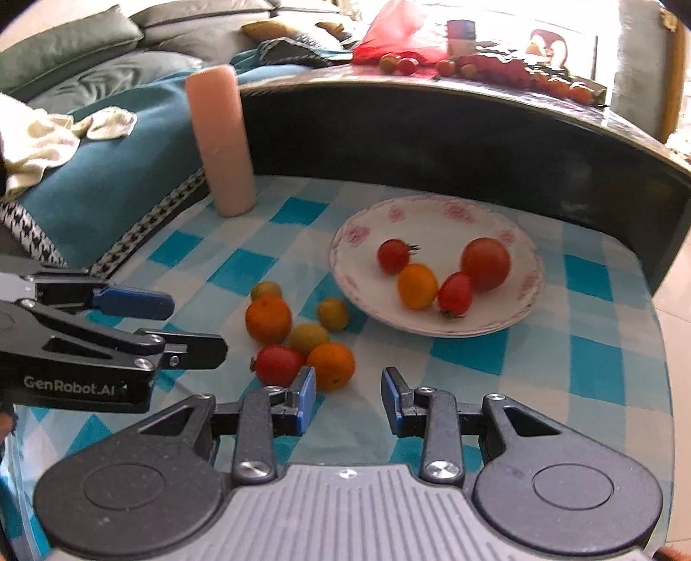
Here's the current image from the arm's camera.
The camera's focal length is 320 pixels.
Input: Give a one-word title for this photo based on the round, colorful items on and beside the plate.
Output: Produce
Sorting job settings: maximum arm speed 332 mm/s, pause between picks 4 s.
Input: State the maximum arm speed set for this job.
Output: 332 mm/s
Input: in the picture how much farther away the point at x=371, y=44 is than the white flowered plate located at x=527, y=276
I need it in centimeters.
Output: 36.4 cm.
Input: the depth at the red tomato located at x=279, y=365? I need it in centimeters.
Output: 20.6 cm.
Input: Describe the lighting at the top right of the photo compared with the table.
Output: The area around the window at the top right is much brighter than the table.
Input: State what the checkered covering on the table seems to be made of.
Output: It seems to be made of fabric.
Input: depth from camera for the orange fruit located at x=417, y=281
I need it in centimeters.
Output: 23.5 cm.
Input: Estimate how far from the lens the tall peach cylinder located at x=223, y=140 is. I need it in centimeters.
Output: 30.9 cm.
